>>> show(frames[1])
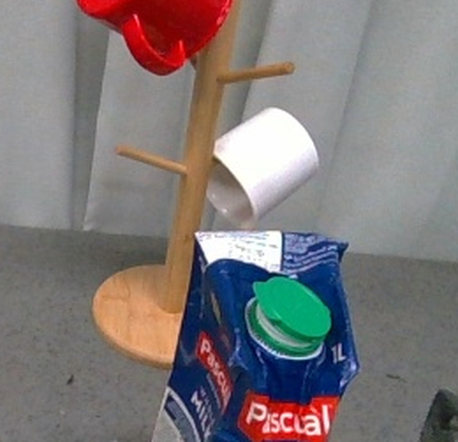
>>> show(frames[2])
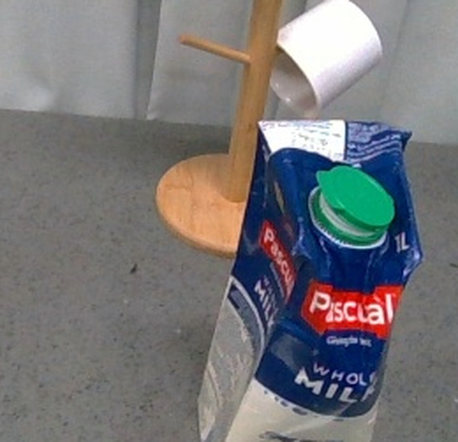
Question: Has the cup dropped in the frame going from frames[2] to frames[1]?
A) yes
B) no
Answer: A

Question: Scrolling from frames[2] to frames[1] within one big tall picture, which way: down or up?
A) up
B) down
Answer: A

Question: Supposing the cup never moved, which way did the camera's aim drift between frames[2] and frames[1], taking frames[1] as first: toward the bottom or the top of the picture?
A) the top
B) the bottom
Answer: B

